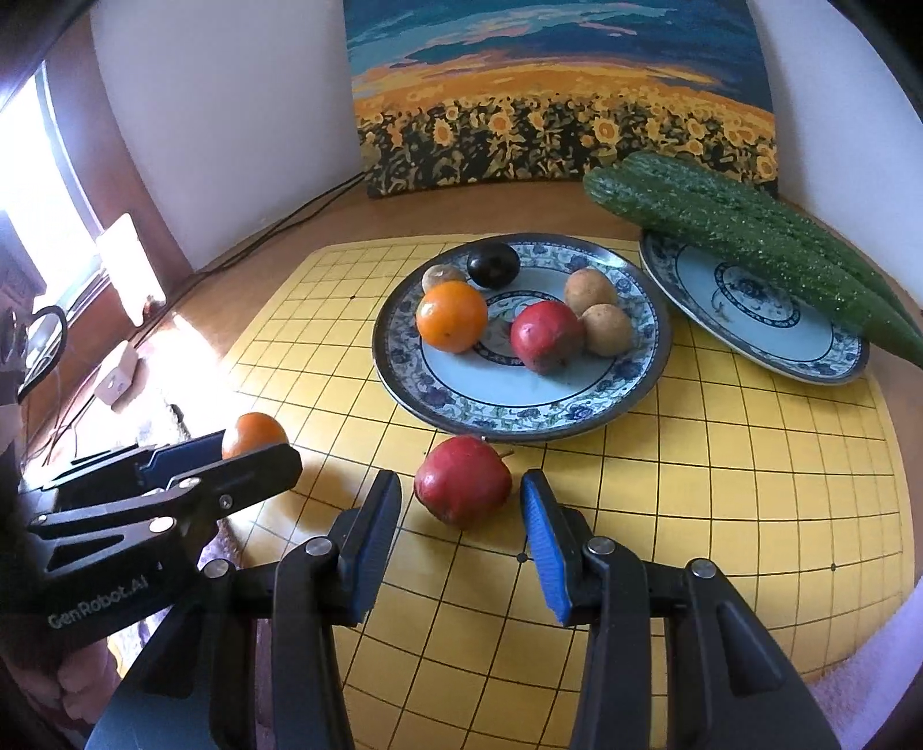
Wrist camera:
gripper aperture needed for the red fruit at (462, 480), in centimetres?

2.8

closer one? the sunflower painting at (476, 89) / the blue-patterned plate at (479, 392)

blue-patterned plate

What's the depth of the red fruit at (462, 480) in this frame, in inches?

4.1

